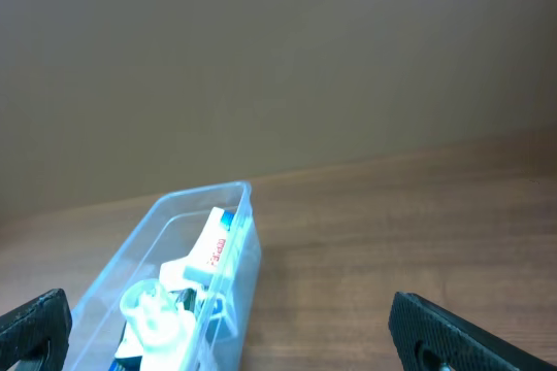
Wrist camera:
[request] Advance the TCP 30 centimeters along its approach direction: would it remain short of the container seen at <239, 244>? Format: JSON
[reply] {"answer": false}
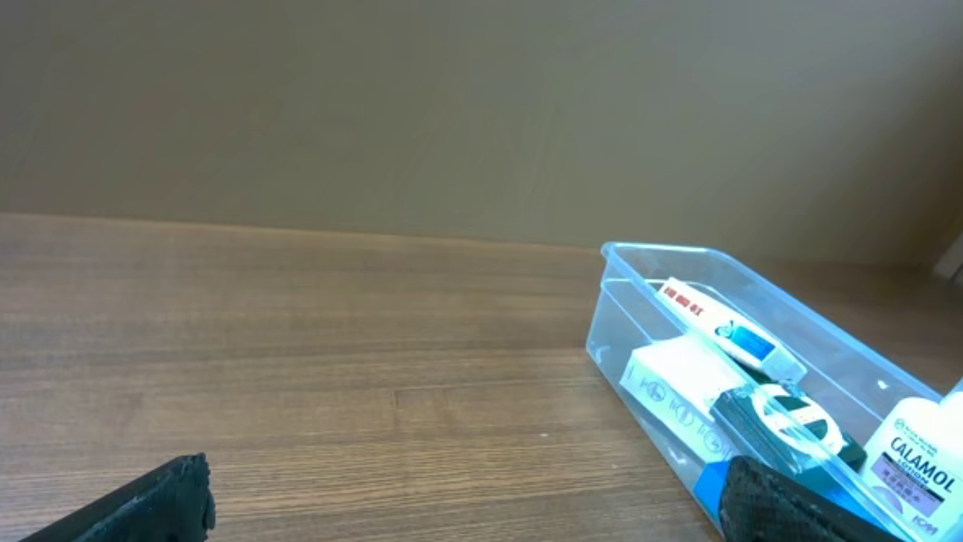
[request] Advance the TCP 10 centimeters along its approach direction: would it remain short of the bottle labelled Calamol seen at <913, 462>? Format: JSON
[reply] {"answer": true}
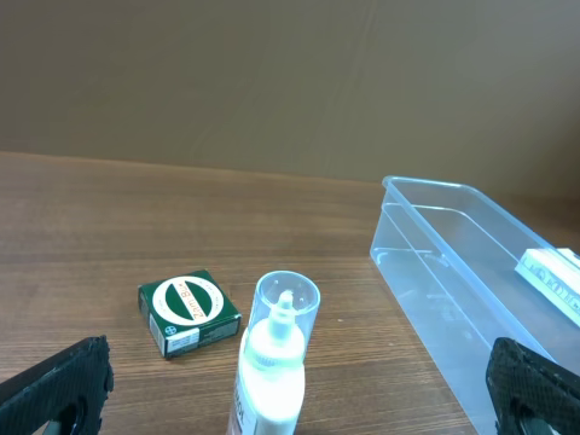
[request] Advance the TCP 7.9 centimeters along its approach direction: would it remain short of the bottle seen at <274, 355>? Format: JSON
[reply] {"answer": false}
